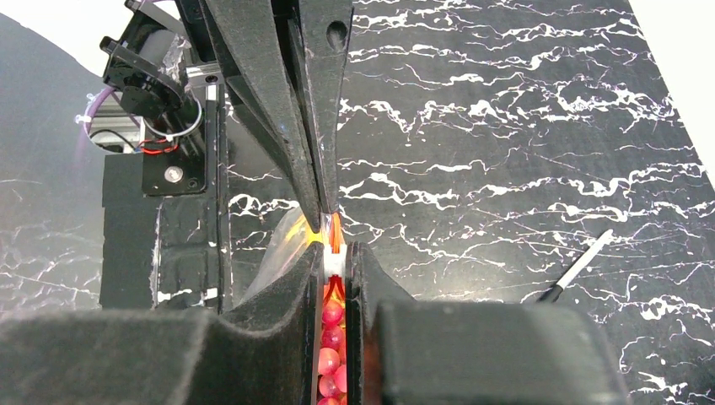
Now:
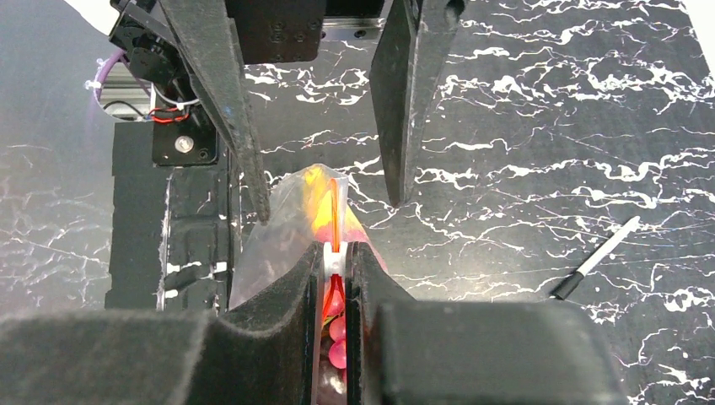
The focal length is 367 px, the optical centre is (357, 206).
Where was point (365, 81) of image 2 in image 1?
[348, 109]
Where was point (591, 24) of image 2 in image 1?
[558, 51]
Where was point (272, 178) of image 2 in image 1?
[260, 204]
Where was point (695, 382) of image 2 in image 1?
[673, 388]
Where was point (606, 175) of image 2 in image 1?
[579, 192]
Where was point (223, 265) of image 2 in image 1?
[213, 291]
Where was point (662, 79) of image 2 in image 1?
[625, 100]
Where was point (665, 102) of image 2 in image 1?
[630, 121]
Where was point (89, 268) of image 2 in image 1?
[80, 300]
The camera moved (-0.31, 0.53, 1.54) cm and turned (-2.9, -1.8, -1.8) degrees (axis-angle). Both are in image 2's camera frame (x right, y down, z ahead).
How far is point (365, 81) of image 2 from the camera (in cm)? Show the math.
Same point in image 1: (348, 109)
Lens distortion: small
Without the rotation = (348, 109) rotated by (2.9, 1.8, 1.8) degrees = (363, 89)
Shift in y = 89 - 81 = 8 px, too small to triangulate
Depth ~ 46.8 cm
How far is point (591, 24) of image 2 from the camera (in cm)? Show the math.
Same point in image 1: (558, 51)
Lens distortion: small
Without the rotation = (558, 51) rotated by (2.9, 1.8, 1.8) degrees = (583, 32)
Shift in x = 583 - 591 = -8 px, too small to triangulate
Depth ~ 54.6 cm
